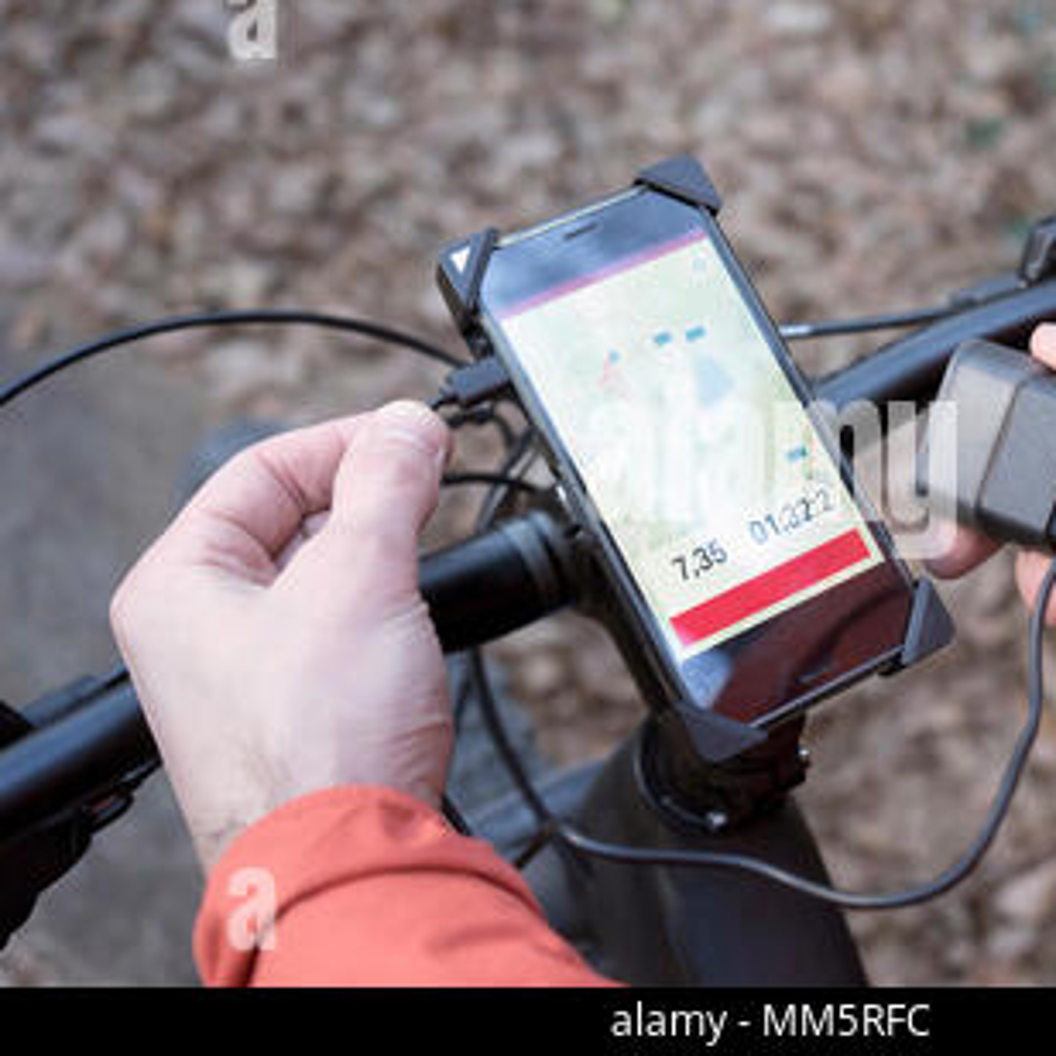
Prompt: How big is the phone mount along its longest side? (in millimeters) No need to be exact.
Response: 157

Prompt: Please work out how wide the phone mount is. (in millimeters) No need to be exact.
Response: 79

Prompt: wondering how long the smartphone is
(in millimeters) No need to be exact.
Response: 129

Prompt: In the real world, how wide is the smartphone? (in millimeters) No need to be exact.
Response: 61

